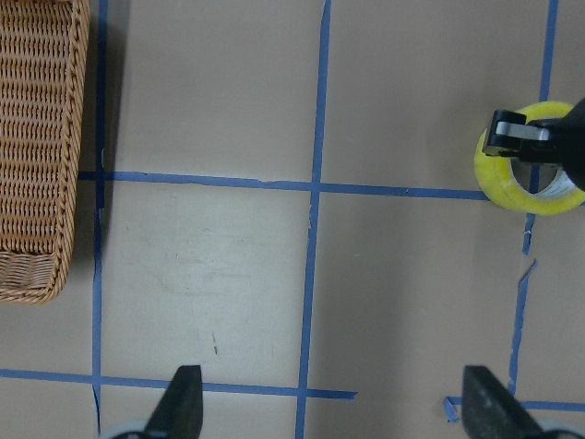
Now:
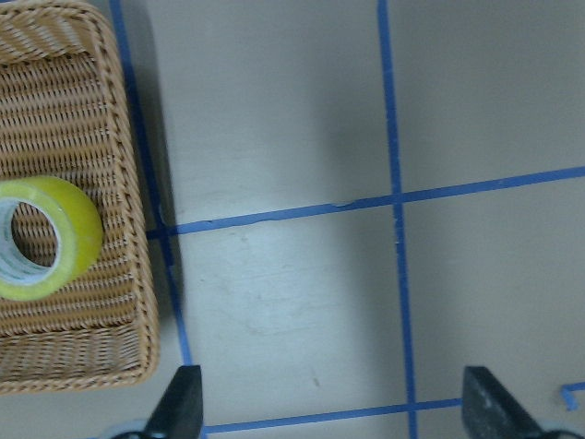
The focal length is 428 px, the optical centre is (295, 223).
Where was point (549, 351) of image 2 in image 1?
[435, 360]
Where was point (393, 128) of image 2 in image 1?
[322, 123]
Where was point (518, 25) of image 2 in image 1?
[440, 56]
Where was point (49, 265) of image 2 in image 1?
out of view
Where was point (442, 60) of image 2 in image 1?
[372, 73]
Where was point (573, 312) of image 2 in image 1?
[460, 324]
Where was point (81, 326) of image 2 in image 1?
[3, 248]
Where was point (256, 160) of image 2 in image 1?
[197, 127]
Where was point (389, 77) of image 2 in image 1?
[326, 78]
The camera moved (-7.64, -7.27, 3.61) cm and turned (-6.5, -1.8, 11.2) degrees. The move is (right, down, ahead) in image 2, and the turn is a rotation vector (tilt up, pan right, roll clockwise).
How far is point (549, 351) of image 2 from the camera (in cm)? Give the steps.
Match in image 1: (435, 360)
Lens distortion: small
Corrected for the turn = (435, 360) rotated by (6.5, 1.8, -11.2) degrees = (465, 279)
Parallax in x = 465 - 549 = -84 px
Pixels from centre = 465 - 295 = 170 px
Depth = (focal length * move right - pixels from centre * move ahead) / parallax = (428 * (-7.64) - 170 * 3.61) / (-84) = (-3269.92 - 613.7) / (-84) = -3883.62 / (-84) = 46.2 cm
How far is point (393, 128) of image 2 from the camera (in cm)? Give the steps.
Match in image 1: (322, 123)
Lens distortion: small
Corrected for the turn = (322, 123) rotated by (6.5, 1.8, -11.2) degrees = (311, 65)
Parallax in x = 311 - 393 = -82 px
Pixels from centre = 311 - 295 = 16 px
Depth = (focal length * move right - pixels from centre * move ahead) / parallax = (428 * (-7.64) - 16 * 3.61) / (-82) = (-3269.92 - 57.76) / (-82) = -3327.68 / (-82) = 40.6 cm
